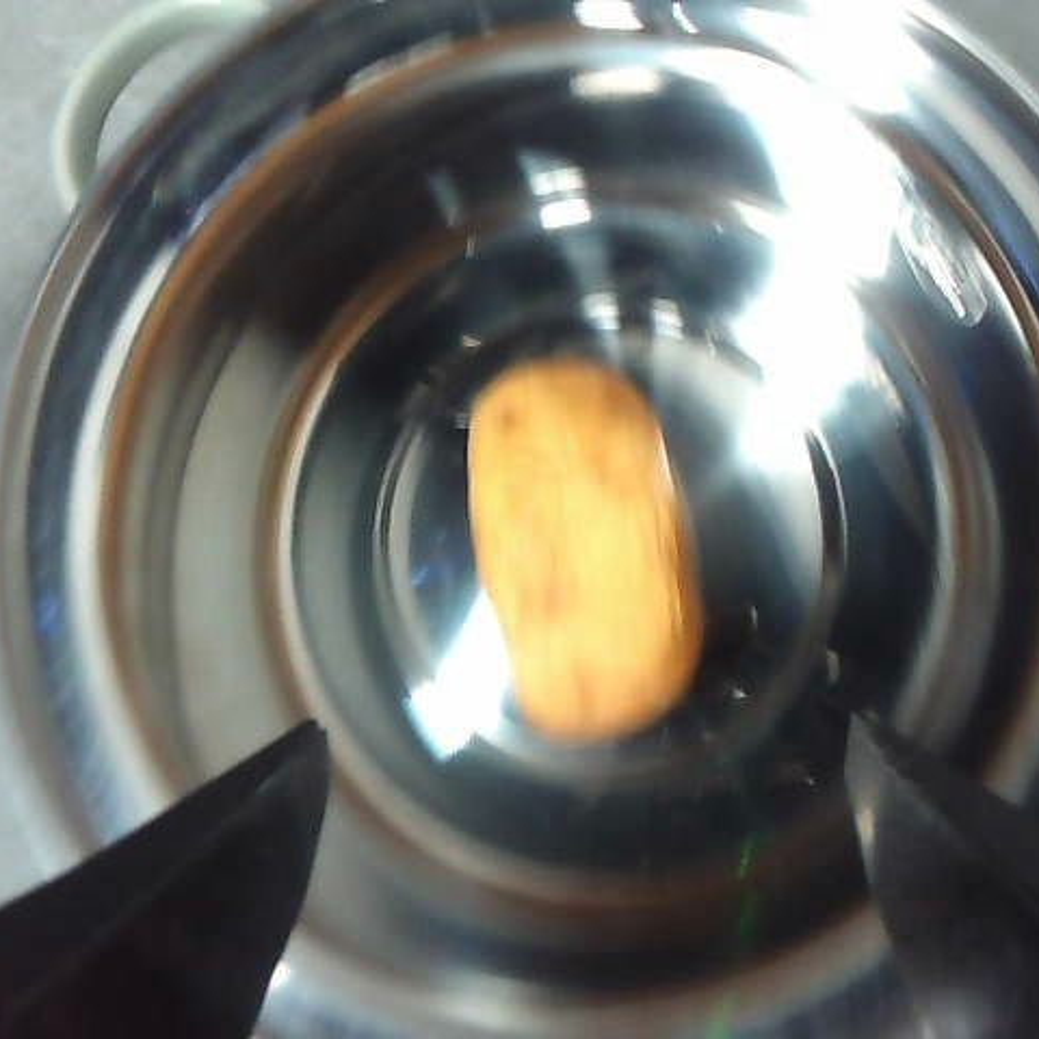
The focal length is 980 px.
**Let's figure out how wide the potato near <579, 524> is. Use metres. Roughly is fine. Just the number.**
0.05

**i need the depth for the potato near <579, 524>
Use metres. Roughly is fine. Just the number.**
0.22

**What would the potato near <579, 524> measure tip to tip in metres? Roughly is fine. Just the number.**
0.09

